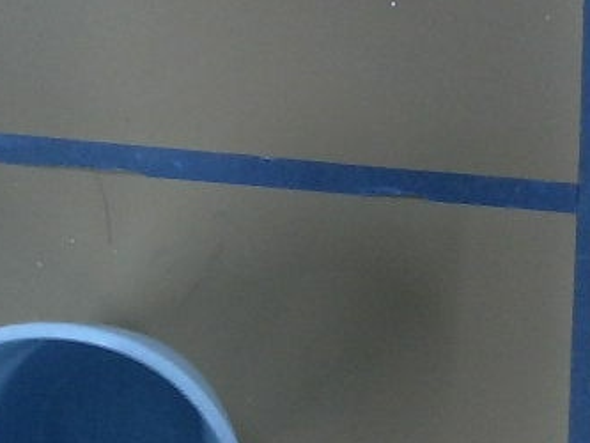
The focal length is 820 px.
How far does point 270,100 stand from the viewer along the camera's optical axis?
261 millimetres

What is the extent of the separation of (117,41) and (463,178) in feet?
0.390

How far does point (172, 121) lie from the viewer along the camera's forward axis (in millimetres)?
258

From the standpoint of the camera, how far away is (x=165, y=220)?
0.840ft

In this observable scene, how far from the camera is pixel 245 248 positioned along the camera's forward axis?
0.843ft

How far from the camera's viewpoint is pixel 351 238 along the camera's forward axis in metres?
0.259

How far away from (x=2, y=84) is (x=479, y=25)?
15.4 cm

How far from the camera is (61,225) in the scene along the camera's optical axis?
25.4 cm

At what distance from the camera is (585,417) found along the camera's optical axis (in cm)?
26.0

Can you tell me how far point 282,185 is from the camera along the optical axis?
259mm

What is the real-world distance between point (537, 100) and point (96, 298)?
15.4 centimetres

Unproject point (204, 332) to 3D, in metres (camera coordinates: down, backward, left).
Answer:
(0.034, -0.254, 0.028)

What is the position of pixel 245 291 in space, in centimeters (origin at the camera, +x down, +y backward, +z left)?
(2.2, -25.6, 1.6)

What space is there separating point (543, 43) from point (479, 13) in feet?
0.075

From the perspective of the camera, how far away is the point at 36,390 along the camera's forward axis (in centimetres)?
24.6

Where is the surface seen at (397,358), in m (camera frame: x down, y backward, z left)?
(0.043, -0.258, -0.032)

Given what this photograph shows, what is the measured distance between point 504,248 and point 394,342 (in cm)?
4.6
